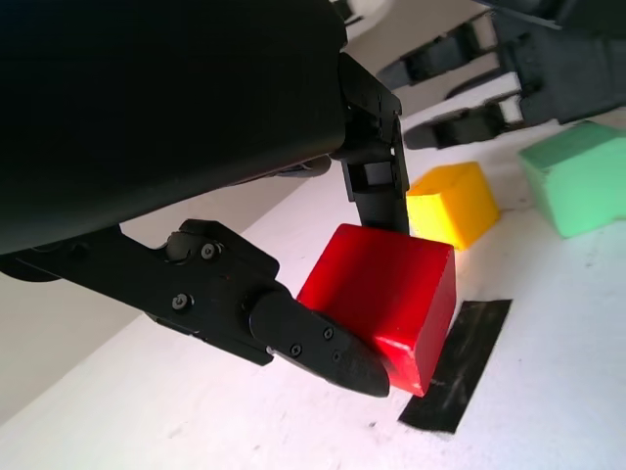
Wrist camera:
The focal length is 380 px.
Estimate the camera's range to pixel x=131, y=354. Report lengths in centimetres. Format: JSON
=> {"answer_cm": 43.8}
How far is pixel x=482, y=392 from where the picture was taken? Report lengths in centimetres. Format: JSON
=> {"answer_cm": 15.9}
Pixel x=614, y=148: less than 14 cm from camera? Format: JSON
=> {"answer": false}
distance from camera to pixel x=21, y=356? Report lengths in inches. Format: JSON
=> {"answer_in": 19.6}
